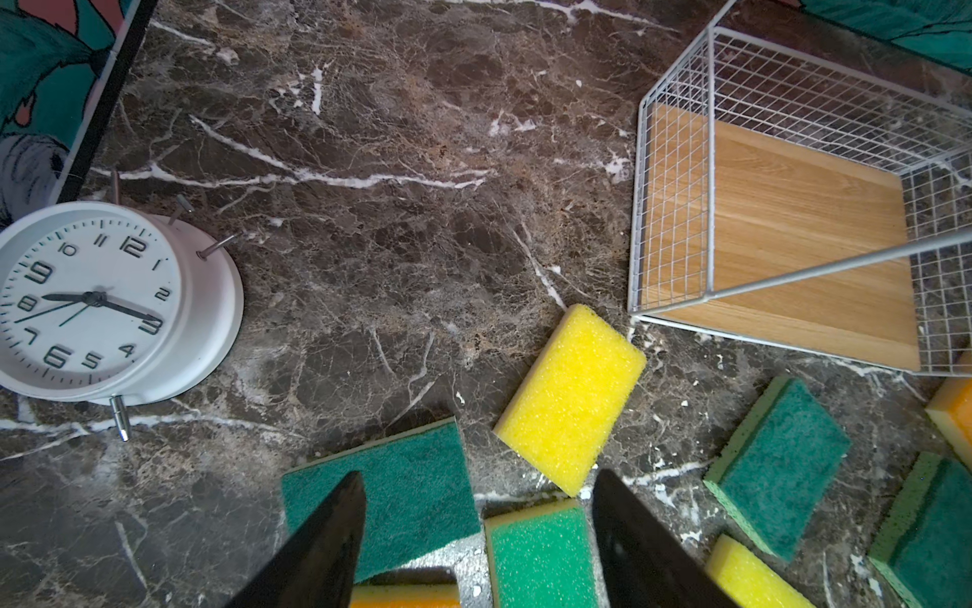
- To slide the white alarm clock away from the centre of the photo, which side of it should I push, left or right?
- right
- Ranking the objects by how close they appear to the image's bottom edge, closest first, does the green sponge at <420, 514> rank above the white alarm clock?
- yes
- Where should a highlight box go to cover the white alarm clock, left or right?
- left
